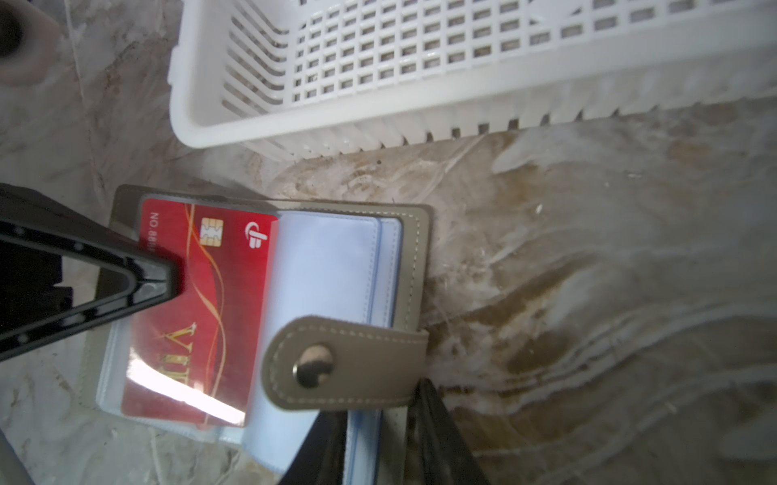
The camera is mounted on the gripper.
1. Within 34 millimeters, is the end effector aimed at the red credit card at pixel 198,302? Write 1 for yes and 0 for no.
0
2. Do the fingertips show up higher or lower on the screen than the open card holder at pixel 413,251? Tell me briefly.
In the picture, the fingertips appear lower than the open card holder at pixel 413,251.
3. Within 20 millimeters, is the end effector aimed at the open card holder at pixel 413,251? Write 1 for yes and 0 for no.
0
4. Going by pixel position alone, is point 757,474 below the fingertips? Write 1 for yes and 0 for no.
1.
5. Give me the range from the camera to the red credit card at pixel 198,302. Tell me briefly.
It's roughly 117 millimeters from the lens.
